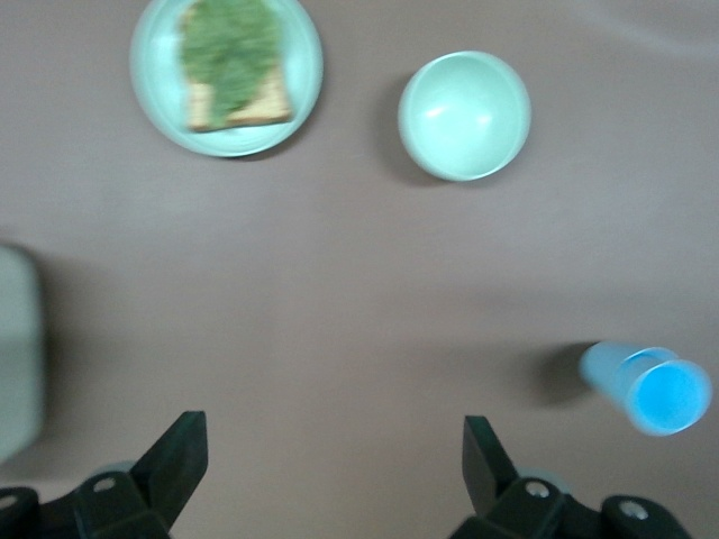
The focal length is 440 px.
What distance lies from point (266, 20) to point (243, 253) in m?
0.26

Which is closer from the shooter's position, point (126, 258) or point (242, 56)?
point (242, 56)

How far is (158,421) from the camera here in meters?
0.53

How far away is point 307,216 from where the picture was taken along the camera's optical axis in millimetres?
520

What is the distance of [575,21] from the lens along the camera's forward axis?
51.7 cm

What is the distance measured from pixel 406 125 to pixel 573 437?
1.466 ft

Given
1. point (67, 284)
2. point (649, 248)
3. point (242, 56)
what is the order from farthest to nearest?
point (649, 248), point (67, 284), point (242, 56)

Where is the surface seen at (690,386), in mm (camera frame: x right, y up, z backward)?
(330, -113, -435)

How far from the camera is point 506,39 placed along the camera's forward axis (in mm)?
514

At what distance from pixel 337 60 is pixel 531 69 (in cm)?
23.3

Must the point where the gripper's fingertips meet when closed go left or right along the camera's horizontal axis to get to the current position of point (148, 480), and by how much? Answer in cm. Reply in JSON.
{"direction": "left", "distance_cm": 4.6}

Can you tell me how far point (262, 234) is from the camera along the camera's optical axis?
519 millimetres

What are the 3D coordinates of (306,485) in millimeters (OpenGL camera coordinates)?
(-72, -267, -547)

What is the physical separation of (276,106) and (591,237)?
0.41 m

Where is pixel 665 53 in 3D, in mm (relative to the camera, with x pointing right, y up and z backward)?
(368, 269, -526)

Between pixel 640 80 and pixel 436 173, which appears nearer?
pixel 436 173

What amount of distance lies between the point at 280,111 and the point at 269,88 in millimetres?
28

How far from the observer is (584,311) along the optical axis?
54.8 cm

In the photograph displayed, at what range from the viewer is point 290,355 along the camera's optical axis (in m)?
0.53

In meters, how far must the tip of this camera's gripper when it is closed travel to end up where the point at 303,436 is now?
0.41

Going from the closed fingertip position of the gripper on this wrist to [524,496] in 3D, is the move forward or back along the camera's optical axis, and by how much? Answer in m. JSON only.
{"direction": "back", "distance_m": 0.063}

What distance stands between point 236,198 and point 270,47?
171mm

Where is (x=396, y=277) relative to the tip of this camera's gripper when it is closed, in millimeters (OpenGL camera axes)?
(50, 58, -367)

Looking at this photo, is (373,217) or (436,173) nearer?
(436,173)

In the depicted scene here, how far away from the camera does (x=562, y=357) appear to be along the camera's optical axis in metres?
0.55

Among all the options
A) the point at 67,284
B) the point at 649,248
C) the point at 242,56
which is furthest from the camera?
the point at 649,248

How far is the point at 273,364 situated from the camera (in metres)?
0.53
